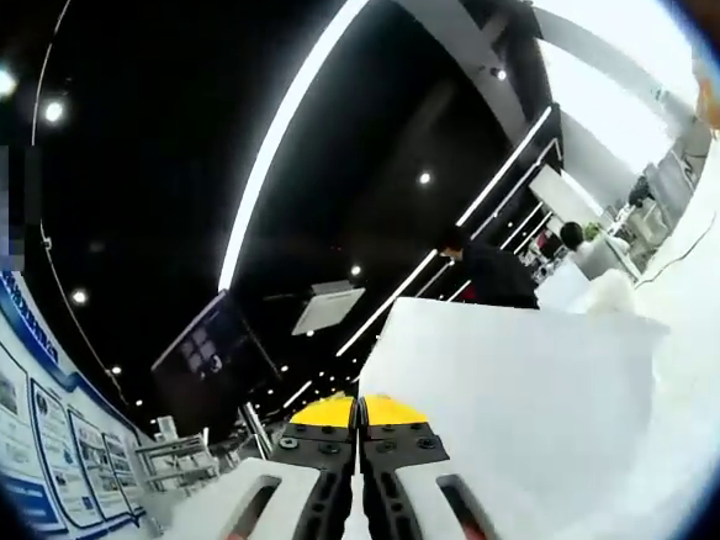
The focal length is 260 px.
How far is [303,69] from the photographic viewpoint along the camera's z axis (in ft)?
3.688

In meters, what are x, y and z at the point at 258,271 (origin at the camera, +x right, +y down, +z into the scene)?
(-1.155, 0.015, 2.802)

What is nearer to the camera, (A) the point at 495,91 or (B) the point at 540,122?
(A) the point at 495,91

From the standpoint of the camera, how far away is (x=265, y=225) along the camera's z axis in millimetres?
2429

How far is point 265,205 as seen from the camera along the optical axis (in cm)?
227.4

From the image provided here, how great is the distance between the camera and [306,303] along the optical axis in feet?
10.714

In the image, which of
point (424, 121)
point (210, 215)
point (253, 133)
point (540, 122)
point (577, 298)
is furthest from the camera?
point (540, 122)

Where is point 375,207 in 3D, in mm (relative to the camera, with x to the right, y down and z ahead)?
(184, -743, 3040)

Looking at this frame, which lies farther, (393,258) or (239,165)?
(393,258)

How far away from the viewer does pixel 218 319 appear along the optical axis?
0.763m

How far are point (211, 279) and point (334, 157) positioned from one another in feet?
5.905

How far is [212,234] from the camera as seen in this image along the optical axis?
2.152 meters

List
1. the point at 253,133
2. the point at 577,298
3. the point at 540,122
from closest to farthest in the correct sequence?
the point at 577,298 → the point at 253,133 → the point at 540,122

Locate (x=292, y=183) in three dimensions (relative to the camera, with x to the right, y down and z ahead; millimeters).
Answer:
(-617, -808, 2259)

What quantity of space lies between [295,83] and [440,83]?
170.7 centimetres

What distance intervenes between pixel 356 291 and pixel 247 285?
4.888 ft

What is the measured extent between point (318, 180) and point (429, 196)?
1.668 meters

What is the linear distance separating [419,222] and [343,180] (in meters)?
1.582

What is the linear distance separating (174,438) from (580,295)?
5317 mm

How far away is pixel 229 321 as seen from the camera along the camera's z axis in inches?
29.77

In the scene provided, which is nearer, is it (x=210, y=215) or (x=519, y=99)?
(x=210, y=215)

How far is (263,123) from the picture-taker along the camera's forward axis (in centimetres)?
171.3

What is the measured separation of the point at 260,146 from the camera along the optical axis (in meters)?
1.420
